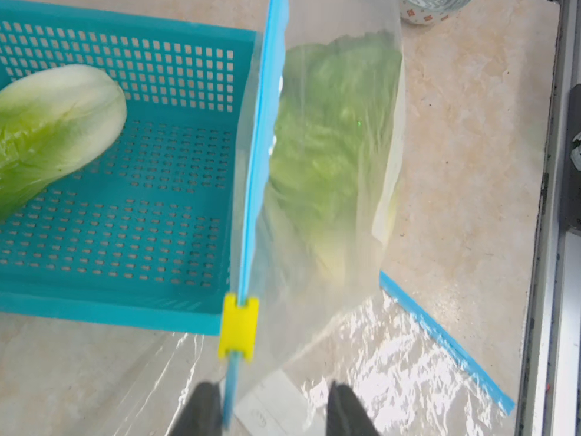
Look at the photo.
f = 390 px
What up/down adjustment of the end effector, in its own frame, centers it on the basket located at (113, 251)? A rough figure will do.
down: 6 inches

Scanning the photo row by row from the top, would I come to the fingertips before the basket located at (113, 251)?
no

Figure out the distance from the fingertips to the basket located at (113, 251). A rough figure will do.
approx. 12 inches

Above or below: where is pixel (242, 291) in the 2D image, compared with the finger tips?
above

